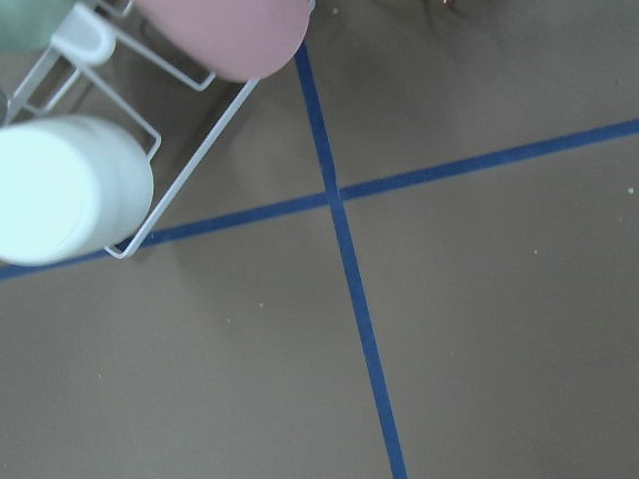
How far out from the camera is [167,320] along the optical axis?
0.36m

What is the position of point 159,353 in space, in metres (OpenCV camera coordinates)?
(-0.113, 0.081, 0.362)

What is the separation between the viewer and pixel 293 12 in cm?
27.4

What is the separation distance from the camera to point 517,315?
35.8 cm

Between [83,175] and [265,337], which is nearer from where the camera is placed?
[83,175]

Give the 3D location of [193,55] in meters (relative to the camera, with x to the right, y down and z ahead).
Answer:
(-0.065, -0.096, 0.267)

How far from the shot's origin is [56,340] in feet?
1.19

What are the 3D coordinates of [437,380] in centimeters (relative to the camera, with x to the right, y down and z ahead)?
(8.1, 9.8, 36.0)

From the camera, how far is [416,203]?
0.36m

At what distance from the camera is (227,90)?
35.9cm

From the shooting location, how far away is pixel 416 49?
0.36 metres

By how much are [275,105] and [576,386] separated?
0.931 feet

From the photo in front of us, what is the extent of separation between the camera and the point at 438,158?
357mm

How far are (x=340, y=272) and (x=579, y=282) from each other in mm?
163

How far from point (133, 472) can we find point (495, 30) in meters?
0.40

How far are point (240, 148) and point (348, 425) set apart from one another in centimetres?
20.7

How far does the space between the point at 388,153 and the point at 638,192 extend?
6.74 inches

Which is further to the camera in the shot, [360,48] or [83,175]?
[360,48]

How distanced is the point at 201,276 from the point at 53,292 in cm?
10.7

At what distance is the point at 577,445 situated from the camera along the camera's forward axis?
35.9 centimetres

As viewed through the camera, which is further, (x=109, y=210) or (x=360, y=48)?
(x=360, y=48)
